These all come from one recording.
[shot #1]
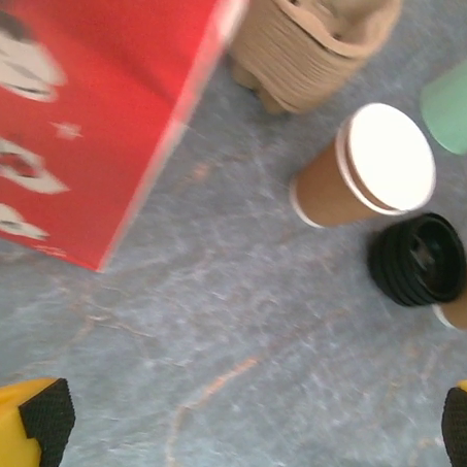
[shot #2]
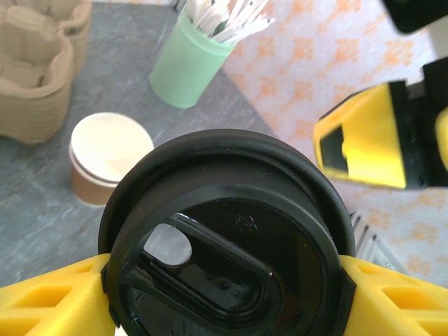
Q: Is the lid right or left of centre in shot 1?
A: right
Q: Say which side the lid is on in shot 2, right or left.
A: left
